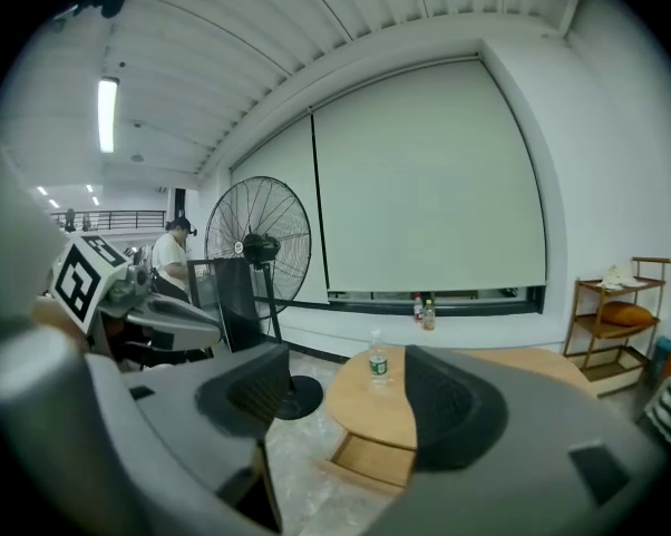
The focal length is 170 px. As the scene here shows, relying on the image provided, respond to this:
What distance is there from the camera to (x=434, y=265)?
1089mm

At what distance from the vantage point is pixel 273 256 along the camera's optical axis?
90.2 cm

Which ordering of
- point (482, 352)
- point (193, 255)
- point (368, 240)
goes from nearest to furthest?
point (482, 352)
point (368, 240)
point (193, 255)

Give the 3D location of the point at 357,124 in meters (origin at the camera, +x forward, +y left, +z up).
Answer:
(1.226, -0.186, 1.285)

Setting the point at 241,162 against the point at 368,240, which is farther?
the point at 241,162

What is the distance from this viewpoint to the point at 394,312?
55.07 inches

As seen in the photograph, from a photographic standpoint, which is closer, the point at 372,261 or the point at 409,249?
the point at 409,249

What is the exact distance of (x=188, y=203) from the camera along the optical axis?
10.449 ft

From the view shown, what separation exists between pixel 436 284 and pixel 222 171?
3.347 meters

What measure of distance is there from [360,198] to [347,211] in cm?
15.3

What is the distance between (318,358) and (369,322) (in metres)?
0.634

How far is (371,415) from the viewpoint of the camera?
0.428 meters

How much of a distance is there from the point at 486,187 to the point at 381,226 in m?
0.809

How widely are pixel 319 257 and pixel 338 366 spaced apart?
996 millimetres

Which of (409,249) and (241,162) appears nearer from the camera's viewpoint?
(409,249)

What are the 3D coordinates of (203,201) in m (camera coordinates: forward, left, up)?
(2.650, 2.540, 1.268)

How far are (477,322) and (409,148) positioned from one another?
1372mm

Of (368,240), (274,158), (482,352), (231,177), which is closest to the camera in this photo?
(482,352)

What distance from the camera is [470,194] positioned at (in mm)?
897

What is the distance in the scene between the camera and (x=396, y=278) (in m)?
1.242

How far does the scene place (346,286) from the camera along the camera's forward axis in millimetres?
1476

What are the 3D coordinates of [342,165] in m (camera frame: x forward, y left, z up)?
(1.350, -0.060, 0.905)

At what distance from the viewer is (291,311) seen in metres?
1.903
